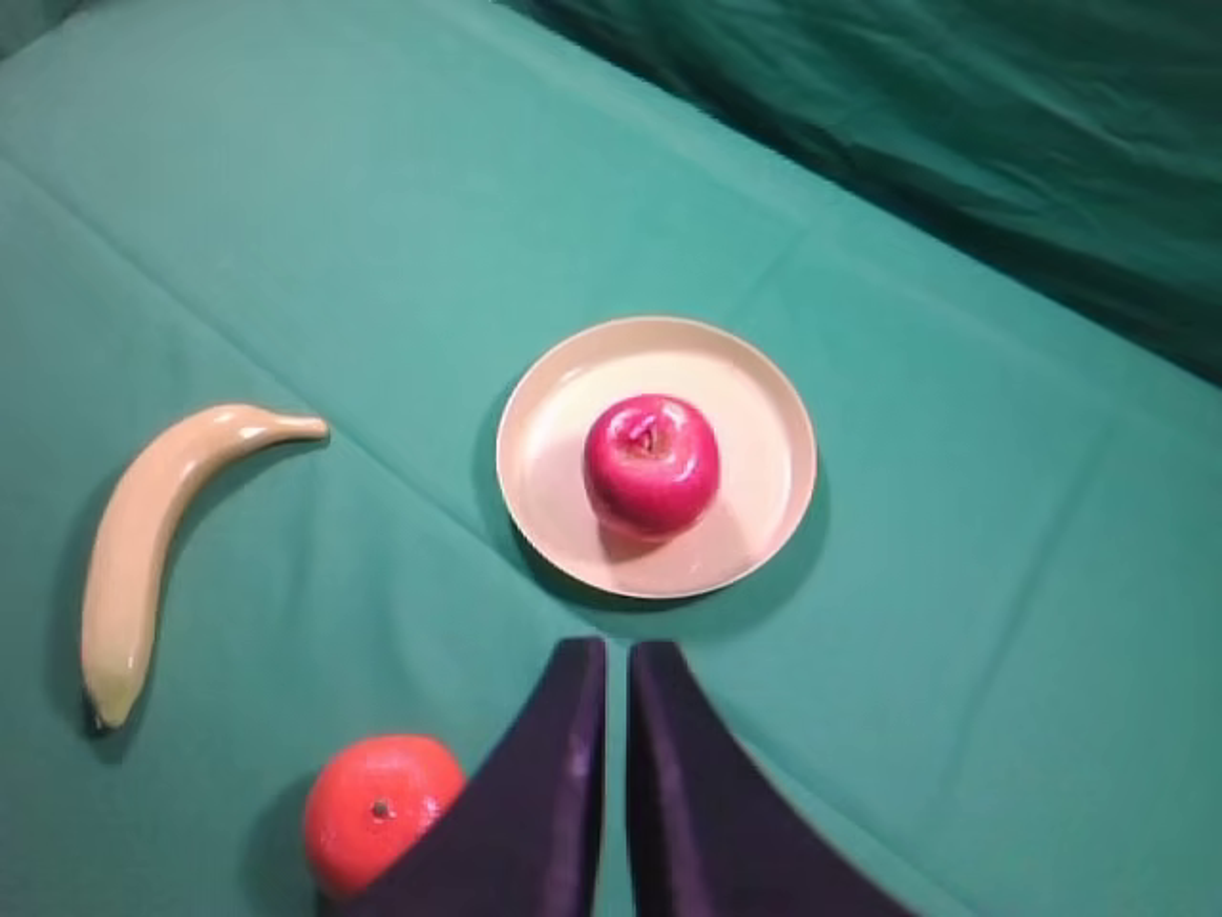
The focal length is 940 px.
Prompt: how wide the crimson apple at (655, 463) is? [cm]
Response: Close to 7.1 cm.

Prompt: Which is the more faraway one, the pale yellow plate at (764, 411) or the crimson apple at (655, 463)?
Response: The pale yellow plate is farther.

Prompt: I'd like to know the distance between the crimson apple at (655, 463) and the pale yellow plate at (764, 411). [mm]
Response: Best guess: 117 mm.

